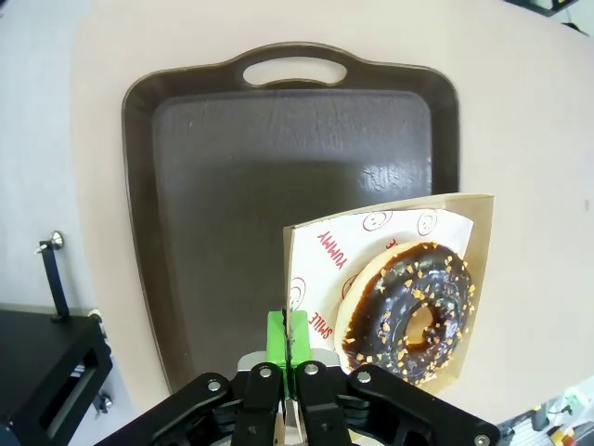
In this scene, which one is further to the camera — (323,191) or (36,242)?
(36,242)

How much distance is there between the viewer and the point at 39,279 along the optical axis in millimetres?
1052

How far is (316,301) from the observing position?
17.5cm

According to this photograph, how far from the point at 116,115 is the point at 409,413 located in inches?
12.01

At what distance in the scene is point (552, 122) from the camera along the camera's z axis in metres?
0.30

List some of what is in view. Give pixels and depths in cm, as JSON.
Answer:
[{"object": "nut-flecked donut", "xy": [414, 308], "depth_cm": 17.0}, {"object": "tray", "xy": [232, 186], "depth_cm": 28.4}]

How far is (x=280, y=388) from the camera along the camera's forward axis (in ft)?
0.34

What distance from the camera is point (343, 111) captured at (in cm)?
27.8

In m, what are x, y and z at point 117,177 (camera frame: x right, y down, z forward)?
(-0.162, -0.046, 0.273)

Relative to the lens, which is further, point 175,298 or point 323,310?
point 175,298

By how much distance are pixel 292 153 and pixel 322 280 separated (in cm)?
14.2

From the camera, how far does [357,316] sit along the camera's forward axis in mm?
170

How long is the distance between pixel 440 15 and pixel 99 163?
357mm

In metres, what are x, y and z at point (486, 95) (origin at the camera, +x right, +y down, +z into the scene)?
(0.195, -0.135, 0.287)

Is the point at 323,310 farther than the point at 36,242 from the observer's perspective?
No

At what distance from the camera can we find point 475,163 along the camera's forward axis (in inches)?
11.89

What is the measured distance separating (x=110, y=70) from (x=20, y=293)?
134.7 cm

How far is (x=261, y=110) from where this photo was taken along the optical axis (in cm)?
27.2
